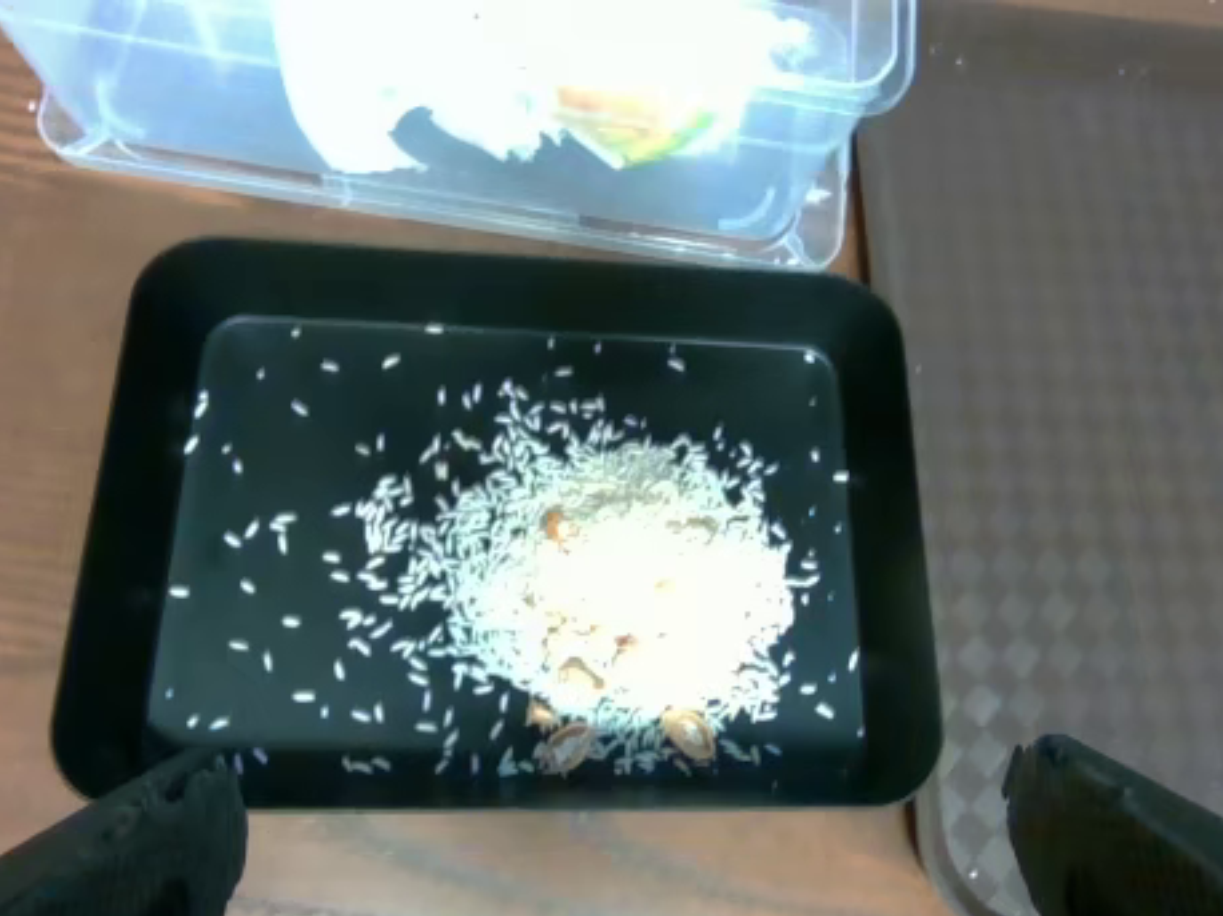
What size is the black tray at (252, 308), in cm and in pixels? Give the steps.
Actual size ≈ 27.6 cm
Edge pixels: (93, 513), (922, 564)
Size in pixels = √((922 − 93)² + (564 − 513)²) = 831 px
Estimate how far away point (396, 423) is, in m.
0.324
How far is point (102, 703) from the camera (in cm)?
26.8
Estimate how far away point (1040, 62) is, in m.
0.414
